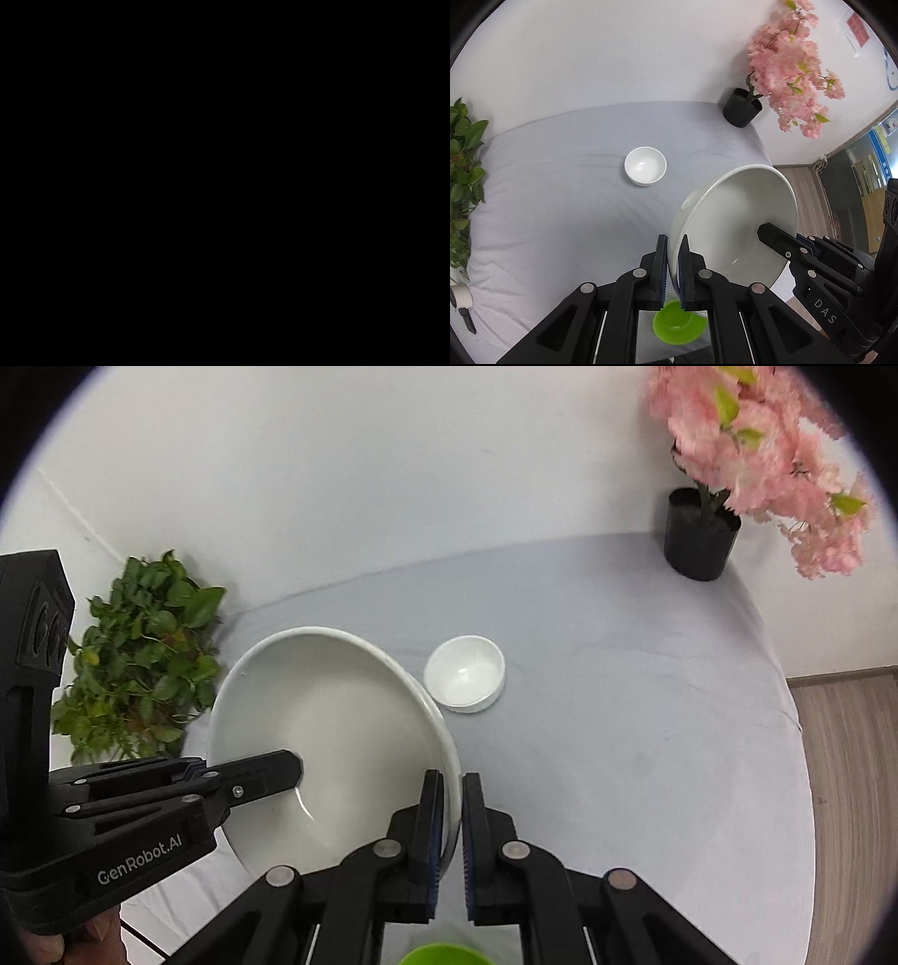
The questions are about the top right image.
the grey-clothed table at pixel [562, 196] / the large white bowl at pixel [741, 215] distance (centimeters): 37.4
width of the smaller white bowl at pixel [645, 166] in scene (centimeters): 10.4
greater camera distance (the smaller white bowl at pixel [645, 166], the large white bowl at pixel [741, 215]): smaller white bowl
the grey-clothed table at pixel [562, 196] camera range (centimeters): 33.9
